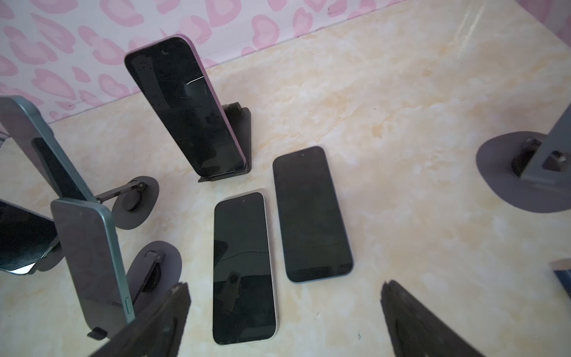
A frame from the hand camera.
Input: If this image were shown on a transparent display and viewed from its back, is the dark phone near (318, 257) to the right or left of the teal phone near (84, 222)? Answer in JSON.
Output: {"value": "left"}
Input: If the teal phone near (84, 222) is handed over to where the dark phone near (318, 257) sits, which way does it travel in the image, right or left? Answer in JSON.
Output: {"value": "right"}
